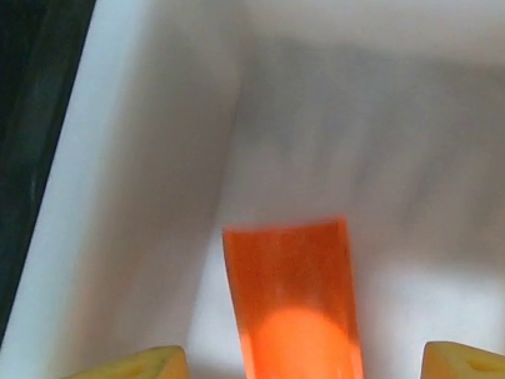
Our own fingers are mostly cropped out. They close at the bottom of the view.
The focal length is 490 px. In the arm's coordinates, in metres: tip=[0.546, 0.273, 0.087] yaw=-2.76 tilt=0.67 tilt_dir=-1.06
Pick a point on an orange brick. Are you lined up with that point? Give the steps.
Orange brick: at (296, 344)
Spot straight below the gripper: (319, 346)
Error right in the picture ≈ -0.005 m
Error up in the picture ≈ 0.000 m
Picture right, in the arm's axes = (cos(yaw), sin(yaw)) = (cos(-2.76), sin(-2.76)) = (-0.928, -0.372)
Picture up, in the arm's axes = (-sin(yaw), cos(yaw)) = (0.372, -0.928)
Move = error right * picture right + error up * picture up = -0.005 * (-0.928, -0.372) + 0.000 * (0.372, -0.928) = (0.005, 0.002) m
Goal = tip + move = (0.546, 0.273) + (0.005, 0.002) = (0.551, 0.275) m
Length of the move = sqrt(0.005^2 + 0.002^2) = 0.005 m
Lined up (within 0.02 m)? 0.005 < 0.02, so yes
